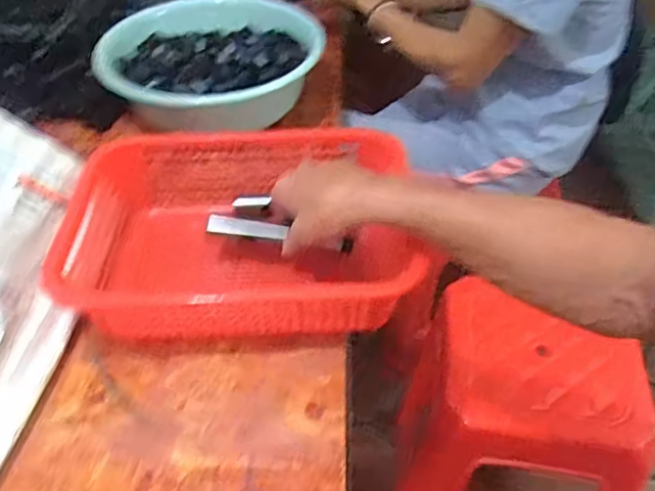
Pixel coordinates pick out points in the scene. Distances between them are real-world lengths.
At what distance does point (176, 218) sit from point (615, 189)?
1398mm

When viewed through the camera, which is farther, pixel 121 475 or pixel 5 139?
pixel 5 139

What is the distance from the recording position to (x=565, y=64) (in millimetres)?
898

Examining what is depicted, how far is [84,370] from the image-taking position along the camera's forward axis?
56.9 cm

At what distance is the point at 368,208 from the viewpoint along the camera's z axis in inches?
20.58

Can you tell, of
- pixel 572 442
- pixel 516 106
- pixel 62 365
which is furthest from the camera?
pixel 516 106

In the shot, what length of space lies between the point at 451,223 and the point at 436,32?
20.81 inches

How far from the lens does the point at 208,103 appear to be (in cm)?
75.2

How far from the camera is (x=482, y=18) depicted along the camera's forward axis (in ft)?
2.726

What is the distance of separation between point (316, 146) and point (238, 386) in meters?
0.283

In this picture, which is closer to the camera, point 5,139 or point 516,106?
point 5,139

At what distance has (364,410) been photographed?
884 mm

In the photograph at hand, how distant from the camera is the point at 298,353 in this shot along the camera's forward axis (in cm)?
57.4

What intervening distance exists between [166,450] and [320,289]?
0.184 metres

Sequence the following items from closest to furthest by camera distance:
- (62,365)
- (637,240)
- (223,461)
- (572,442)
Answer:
(637,240) → (223,461) → (62,365) → (572,442)

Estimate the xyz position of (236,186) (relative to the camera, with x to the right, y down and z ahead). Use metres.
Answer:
(-0.104, -0.068, 0.702)

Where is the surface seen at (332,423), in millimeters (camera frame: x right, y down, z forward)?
(4, 151, 524)

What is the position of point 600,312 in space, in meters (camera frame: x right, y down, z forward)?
(0.206, 0.051, 0.465)

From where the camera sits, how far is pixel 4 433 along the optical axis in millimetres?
504

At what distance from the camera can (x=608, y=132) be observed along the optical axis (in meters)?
1.622

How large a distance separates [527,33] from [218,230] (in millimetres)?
503

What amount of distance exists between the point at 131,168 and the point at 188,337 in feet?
0.690

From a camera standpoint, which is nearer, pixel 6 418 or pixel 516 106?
pixel 6 418
